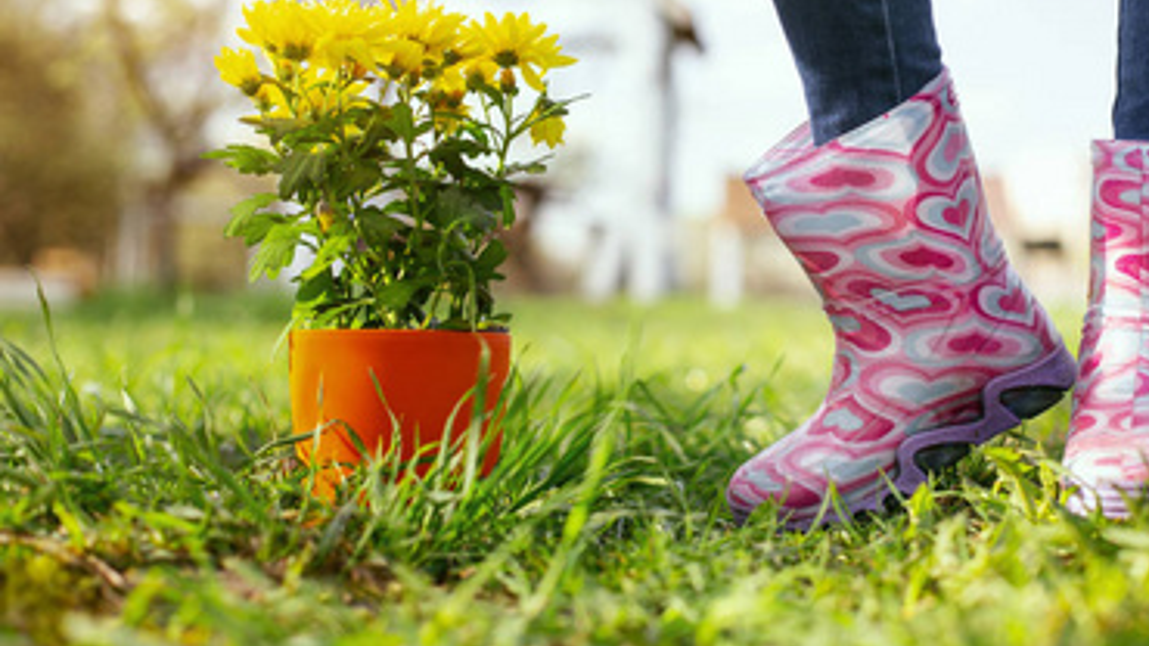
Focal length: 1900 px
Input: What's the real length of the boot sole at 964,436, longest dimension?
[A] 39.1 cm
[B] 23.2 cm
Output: [B]
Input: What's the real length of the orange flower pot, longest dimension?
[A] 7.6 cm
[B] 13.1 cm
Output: [B]
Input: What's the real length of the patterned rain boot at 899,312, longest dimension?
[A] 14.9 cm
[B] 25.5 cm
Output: [B]
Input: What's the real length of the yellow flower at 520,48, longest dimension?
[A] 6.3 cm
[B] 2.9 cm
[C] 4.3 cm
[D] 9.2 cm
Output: [A]
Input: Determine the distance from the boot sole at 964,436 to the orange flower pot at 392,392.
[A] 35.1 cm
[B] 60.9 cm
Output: [A]
